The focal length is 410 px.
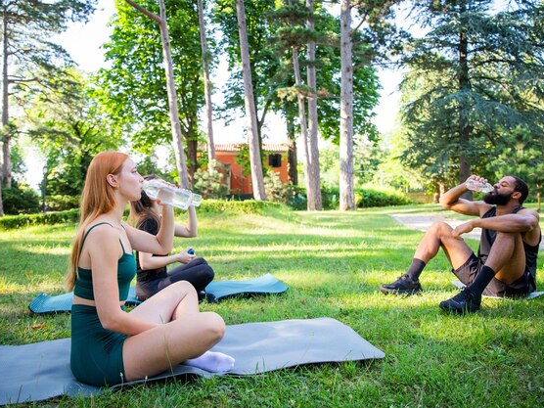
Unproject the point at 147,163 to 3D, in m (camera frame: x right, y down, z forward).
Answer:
(-8.04, -2.58, 26.49)

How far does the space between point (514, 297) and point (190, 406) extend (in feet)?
11.6

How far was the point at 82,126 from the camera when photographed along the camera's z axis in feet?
108

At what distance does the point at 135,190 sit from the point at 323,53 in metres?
24.7

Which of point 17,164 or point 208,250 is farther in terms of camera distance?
point 17,164

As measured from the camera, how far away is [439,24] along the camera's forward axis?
18291 millimetres

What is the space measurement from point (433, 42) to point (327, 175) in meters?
58.9

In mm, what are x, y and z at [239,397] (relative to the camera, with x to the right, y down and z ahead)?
(-191, 1126, 2395)

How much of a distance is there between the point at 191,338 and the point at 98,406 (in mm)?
614

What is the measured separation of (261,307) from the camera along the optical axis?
434 cm

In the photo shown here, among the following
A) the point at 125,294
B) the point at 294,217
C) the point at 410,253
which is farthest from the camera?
the point at 294,217

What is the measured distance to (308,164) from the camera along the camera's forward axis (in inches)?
813

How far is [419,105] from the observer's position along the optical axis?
19521mm

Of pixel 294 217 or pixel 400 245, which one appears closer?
pixel 400 245

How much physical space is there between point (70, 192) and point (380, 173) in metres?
46.9

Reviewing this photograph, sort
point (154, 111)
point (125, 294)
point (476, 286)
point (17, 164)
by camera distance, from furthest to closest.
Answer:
point (17, 164) > point (154, 111) > point (476, 286) > point (125, 294)

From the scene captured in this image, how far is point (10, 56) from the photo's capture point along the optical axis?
63.9 ft

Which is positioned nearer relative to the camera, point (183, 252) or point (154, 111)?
point (183, 252)

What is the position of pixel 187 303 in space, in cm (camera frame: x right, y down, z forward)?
(-57, 67, 277)

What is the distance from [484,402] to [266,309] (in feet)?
7.54

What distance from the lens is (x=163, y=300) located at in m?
2.73

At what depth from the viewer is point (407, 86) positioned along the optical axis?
67.7 feet

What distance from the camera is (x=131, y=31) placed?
24.4 metres
